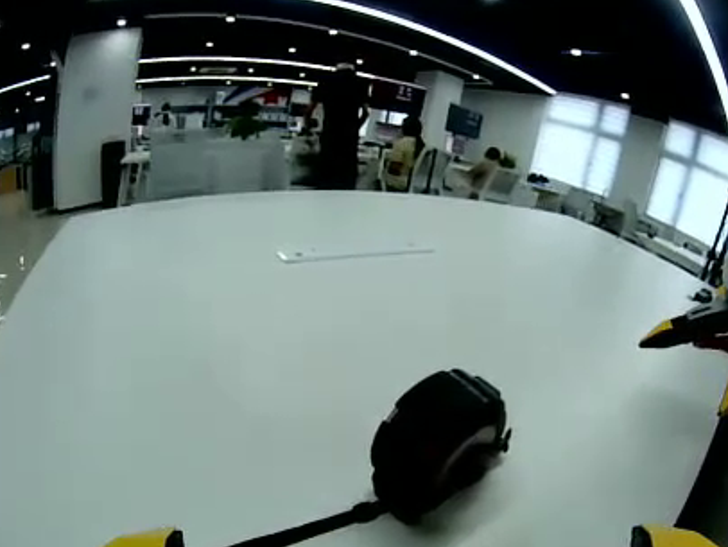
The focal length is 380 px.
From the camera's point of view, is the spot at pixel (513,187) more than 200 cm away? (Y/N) Y.
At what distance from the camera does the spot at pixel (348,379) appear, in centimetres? 32.7
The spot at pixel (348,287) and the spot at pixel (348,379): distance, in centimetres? 20.1
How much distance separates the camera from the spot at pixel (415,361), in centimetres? 36.6
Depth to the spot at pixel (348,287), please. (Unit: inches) 20.3
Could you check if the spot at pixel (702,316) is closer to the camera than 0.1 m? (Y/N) N.
